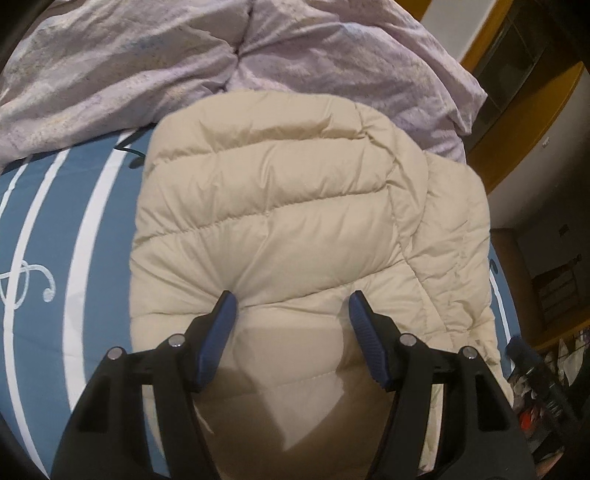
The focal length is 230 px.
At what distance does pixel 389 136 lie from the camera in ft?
0.432

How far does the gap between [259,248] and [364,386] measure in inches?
3.47

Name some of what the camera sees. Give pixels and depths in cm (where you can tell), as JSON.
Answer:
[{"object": "quilted jacket", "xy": [295, 207], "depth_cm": 11.5}, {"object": "crumpled duvet", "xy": [166, 55]}]

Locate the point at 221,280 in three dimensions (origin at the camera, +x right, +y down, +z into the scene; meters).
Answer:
(-0.037, 0.020, 0.110)

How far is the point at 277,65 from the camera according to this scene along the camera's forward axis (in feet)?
0.861

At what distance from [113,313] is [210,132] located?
173mm

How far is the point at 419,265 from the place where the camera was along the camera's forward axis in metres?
0.124

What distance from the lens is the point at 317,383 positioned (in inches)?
3.70

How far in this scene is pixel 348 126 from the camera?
0.418 feet

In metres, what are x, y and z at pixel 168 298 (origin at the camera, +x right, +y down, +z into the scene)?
(-0.066, 0.030, 0.103)

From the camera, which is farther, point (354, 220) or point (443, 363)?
point (354, 220)

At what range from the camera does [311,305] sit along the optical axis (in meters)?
0.112

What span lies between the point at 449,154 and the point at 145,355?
0.588 metres

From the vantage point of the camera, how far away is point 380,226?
11.9 centimetres

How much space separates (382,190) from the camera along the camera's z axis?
0.414 ft

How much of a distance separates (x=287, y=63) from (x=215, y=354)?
357mm

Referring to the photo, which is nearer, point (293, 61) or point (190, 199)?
point (190, 199)

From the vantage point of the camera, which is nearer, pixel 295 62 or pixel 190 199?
pixel 190 199
